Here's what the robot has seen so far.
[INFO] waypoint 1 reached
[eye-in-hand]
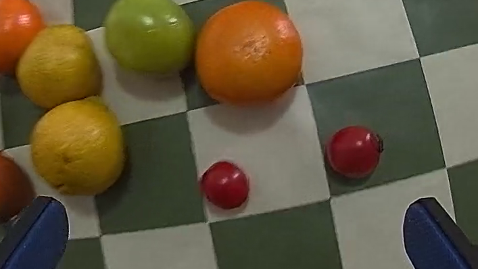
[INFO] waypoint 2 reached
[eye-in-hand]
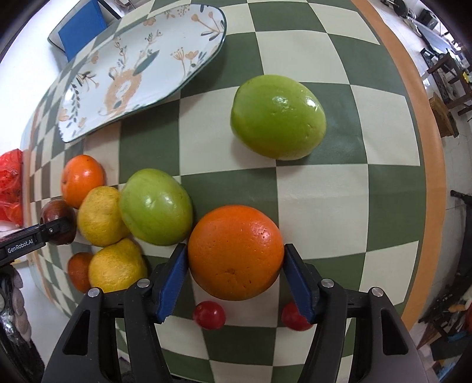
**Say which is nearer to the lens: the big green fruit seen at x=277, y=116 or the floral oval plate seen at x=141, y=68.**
the big green fruit

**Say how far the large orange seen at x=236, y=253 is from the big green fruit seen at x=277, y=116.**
about 7.5 centimetres

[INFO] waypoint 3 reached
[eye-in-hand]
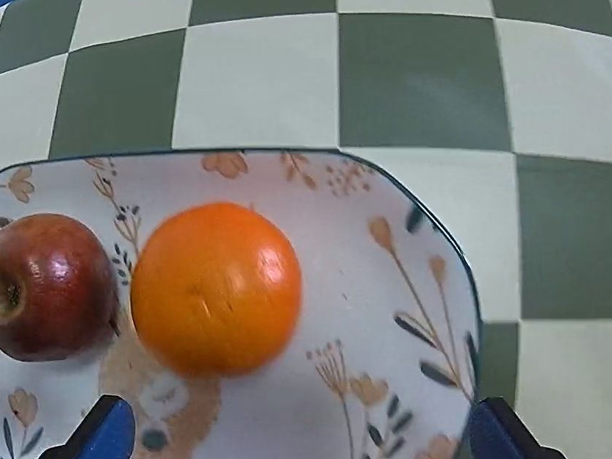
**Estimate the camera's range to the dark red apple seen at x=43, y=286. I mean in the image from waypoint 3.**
about 14.8 centimetres

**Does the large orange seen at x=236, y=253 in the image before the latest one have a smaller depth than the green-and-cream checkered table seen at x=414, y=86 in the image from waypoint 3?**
yes

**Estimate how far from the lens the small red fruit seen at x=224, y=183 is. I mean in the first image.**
about 24.1 centimetres

